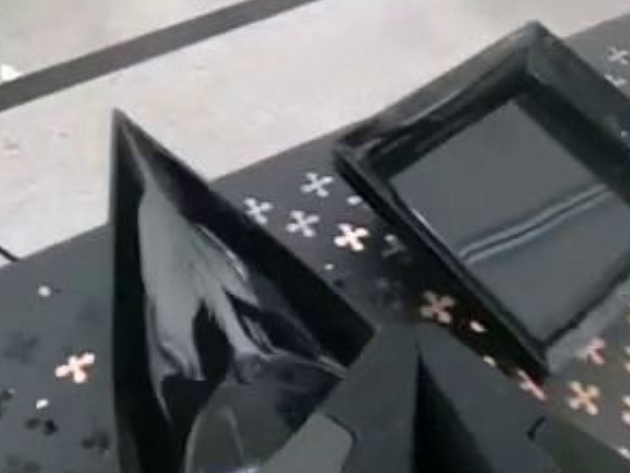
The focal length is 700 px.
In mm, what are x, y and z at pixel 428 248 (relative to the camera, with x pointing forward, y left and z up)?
(140, -23, -2)

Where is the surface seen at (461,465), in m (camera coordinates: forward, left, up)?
(0.074, -0.016, -0.025)

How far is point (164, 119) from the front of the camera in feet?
4.59

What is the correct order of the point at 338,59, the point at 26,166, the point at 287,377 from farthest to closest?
1. the point at 338,59
2. the point at 26,166
3. the point at 287,377

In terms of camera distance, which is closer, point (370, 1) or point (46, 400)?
point (46, 400)

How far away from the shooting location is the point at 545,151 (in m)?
0.15

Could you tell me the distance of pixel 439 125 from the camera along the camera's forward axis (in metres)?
0.15

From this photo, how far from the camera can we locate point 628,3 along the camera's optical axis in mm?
1619

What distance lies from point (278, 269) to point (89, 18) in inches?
60.99

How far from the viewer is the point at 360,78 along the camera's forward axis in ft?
4.83

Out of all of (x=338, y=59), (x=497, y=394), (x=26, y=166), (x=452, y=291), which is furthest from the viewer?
(x=338, y=59)

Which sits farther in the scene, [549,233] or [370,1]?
[370,1]

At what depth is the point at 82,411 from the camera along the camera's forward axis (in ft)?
0.45

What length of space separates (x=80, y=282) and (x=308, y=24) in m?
1.48

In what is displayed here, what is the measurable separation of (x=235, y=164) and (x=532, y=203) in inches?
48.20

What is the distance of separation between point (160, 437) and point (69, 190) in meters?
1.26

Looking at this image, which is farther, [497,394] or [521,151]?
[521,151]

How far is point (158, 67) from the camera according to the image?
1.47 meters

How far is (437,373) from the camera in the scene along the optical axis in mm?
85

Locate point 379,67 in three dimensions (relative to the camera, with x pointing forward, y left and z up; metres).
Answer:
(1.491, -0.141, 0.362)

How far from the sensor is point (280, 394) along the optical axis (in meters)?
0.13

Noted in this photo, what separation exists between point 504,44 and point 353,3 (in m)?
1.51

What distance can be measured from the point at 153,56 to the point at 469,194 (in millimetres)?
1430
